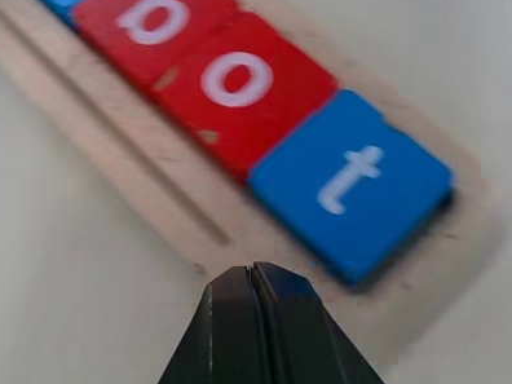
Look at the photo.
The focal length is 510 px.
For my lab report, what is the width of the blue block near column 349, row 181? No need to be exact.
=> About 34 millimeters.
